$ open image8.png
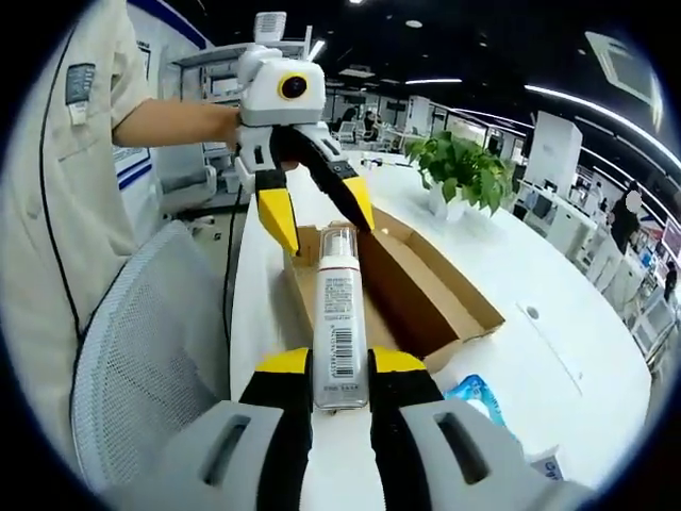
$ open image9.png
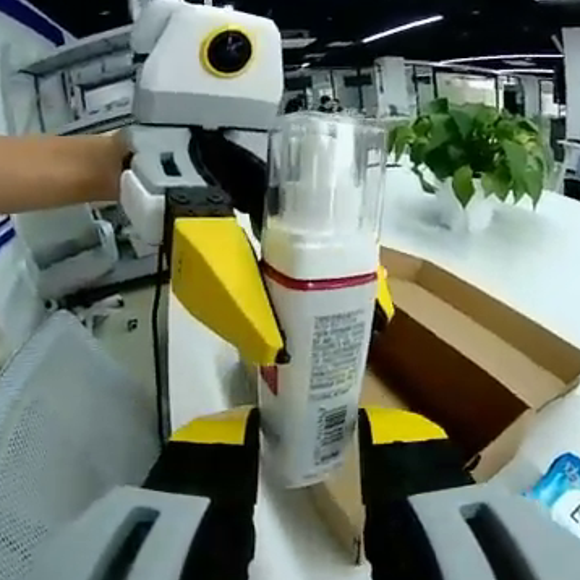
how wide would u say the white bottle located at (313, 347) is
0.026 metres

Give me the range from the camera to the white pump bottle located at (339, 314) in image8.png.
0.118 metres

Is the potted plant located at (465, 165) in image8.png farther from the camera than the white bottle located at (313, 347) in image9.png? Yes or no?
yes

